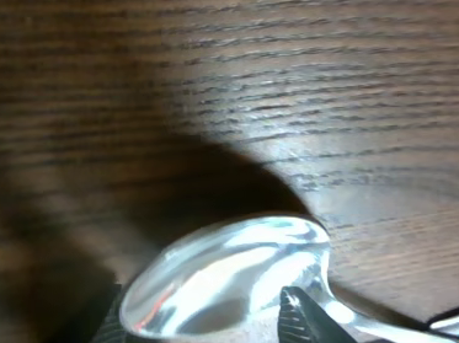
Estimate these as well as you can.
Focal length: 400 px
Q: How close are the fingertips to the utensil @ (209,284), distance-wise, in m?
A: 0.008 m.
